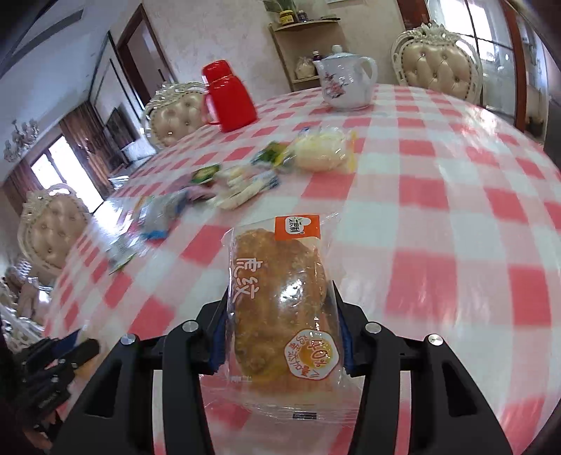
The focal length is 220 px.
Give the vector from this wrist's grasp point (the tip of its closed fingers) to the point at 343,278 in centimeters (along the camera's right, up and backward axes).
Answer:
(4.6, 0.1, -2.7)

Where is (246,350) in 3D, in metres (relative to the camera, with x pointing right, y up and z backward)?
(-0.014, -0.049, -0.079)

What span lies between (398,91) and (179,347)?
0.779 metres

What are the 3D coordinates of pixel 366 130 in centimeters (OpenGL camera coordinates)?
(15.0, 18.0, -33.0)

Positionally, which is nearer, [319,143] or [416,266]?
[416,266]

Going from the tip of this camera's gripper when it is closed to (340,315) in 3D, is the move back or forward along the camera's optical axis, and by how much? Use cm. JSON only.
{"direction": "back", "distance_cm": 4.2}

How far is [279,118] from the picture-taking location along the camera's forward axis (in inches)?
20.96

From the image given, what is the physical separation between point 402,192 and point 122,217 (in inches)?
21.62

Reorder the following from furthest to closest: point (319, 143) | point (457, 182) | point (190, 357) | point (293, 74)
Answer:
point (293, 74) > point (319, 143) > point (457, 182) > point (190, 357)

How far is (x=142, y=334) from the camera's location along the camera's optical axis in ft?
0.551

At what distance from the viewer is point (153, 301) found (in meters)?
0.196

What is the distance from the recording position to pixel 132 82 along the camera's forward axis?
163.4cm

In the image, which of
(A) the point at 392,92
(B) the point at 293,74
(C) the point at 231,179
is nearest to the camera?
(C) the point at 231,179

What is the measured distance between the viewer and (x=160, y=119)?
106.0 centimetres

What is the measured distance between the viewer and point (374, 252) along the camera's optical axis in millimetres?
163

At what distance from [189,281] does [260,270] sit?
0.443 feet

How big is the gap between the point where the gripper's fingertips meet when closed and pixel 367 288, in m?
0.063

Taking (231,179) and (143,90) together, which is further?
(143,90)

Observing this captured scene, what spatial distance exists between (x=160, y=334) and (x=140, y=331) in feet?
0.111

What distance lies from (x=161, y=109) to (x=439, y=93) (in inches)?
57.00

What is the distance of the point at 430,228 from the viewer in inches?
6.25

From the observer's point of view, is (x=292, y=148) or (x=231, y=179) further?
(x=231, y=179)

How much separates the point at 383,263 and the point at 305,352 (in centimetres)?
10.8

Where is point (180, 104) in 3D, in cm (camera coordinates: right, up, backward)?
(-64.7, 81.9, -109.4)

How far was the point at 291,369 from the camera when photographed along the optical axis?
71 mm

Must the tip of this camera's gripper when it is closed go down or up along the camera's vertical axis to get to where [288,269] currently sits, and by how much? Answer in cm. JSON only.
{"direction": "up", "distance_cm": 1.9}

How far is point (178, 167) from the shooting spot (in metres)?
0.515
